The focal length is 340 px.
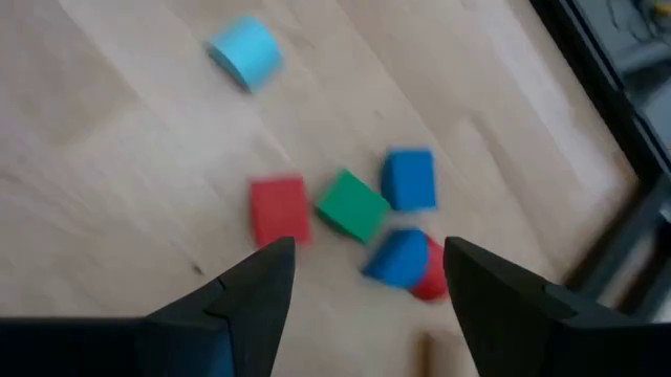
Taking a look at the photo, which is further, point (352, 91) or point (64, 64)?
point (352, 91)

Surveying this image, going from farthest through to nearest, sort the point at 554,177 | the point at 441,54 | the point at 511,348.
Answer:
1. the point at 554,177
2. the point at 441,54
3. the point at 511,348

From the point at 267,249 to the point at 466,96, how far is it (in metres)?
0.22

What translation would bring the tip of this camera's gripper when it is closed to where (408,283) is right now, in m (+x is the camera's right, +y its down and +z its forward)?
(0.031, 0.035, 0.086)

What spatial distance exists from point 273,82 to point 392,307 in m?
0.16

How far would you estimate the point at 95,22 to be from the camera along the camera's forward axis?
18.4 cm

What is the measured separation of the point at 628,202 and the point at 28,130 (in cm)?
44.0

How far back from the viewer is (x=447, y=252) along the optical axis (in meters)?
0.10

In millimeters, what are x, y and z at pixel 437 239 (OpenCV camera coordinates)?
(71, 34, 237)

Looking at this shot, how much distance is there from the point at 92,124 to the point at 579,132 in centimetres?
35.9

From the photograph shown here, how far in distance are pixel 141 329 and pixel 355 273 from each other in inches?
7.34

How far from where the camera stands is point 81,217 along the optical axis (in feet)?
0.57

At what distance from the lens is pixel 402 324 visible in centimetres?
22.2

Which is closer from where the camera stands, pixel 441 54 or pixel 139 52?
pixel 139 52

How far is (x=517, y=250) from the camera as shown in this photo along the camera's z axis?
25.8cm

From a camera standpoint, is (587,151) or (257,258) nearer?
(257,258)

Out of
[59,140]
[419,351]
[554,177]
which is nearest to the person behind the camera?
[59,140]

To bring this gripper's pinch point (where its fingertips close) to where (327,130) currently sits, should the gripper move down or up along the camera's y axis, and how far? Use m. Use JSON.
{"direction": "up", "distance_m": 0.058}

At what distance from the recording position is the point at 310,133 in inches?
8.51

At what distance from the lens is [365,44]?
0.771ft

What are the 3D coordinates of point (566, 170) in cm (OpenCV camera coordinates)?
(19.3, -1.7, 28.3)

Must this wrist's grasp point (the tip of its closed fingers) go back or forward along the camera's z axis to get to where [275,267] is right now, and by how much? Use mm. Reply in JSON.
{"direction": "back", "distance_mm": 27}

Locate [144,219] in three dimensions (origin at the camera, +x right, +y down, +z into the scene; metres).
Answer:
(-0.104, 0.015, 0.182)

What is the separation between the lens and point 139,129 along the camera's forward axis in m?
0.18

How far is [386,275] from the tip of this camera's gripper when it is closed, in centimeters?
8.9

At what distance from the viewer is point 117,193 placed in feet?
0.59

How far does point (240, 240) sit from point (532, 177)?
228 mm
